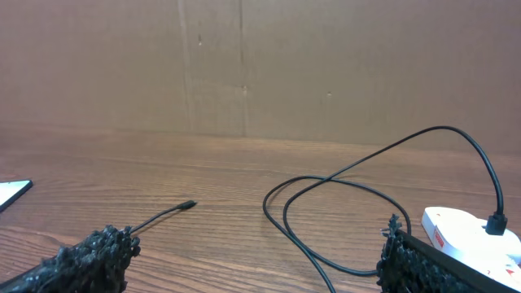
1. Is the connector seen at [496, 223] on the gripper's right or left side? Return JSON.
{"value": "right"}
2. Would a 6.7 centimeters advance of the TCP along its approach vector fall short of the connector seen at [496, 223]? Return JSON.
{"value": true}
